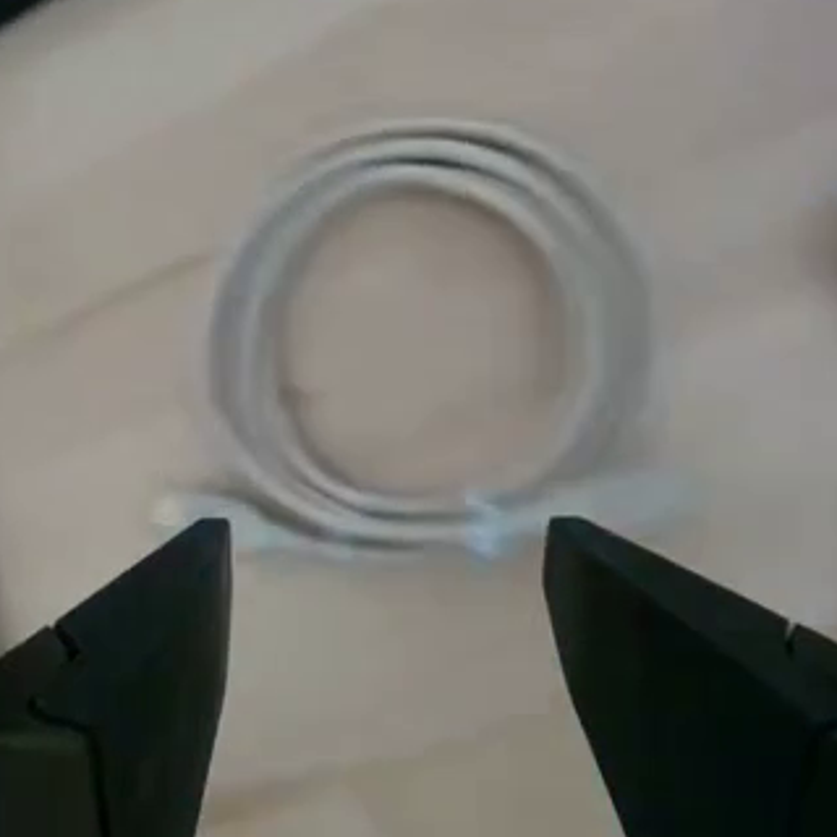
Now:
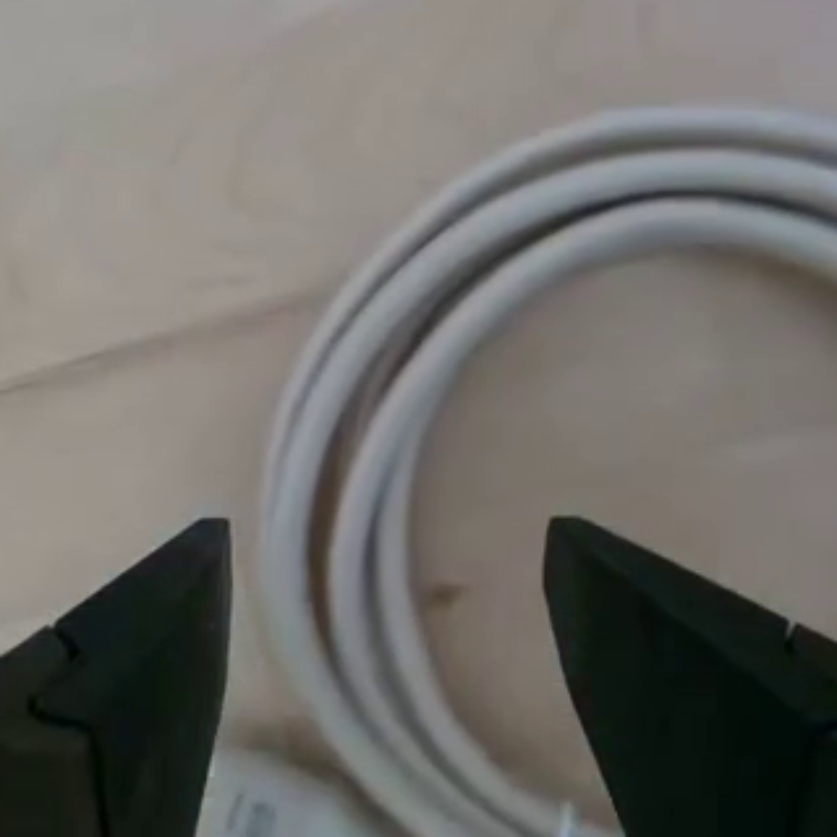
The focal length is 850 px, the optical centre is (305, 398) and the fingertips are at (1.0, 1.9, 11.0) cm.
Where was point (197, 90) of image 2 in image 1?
[158, 133]
